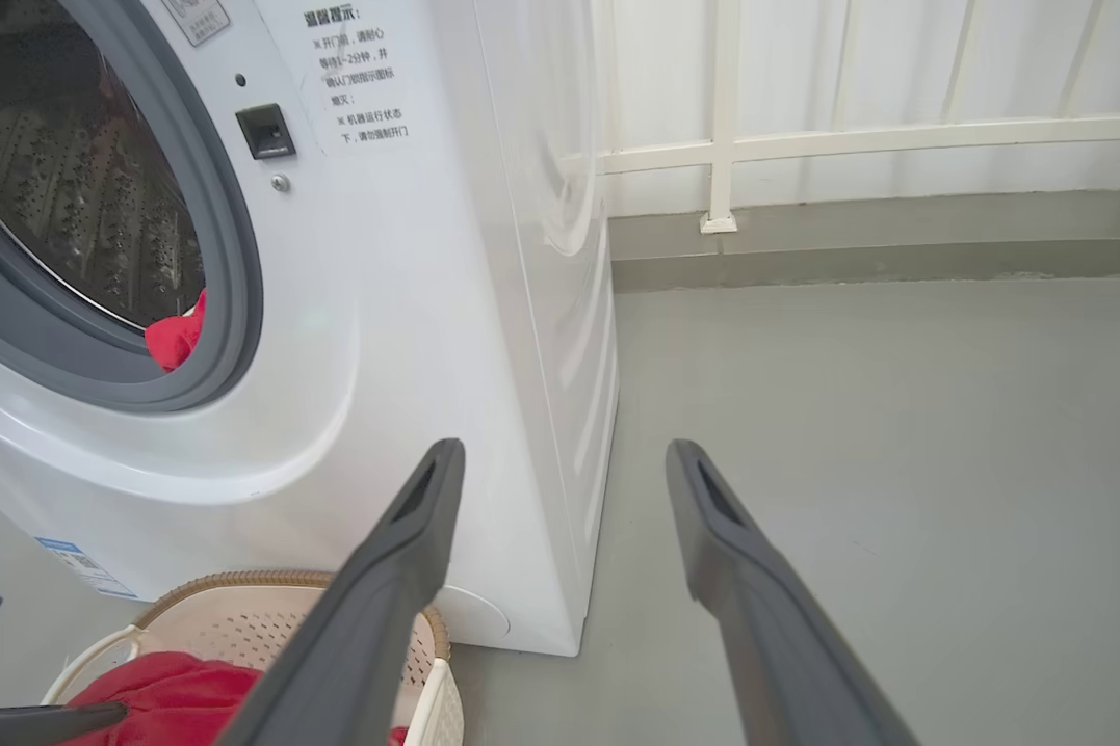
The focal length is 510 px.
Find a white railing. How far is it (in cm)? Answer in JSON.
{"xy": [819, 144], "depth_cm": 97.0}
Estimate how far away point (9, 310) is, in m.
0.38
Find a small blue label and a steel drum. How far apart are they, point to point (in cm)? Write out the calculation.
Small blue label: pixel (82, 563), depth ≈ 54.9 cm
Steel drum: pixel (51, 165), depth ≈ 50.8 cm
Gap in the image plane ≈ 42.6 cm
Depth gap = 54.9 − 50.8 = 4.1 cm
Straight-line distance = √(gap in the image plane² + depth gap²) = √(42.6² + 4.1²) = 42.8 cm
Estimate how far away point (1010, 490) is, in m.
0.56
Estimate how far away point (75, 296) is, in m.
0.43
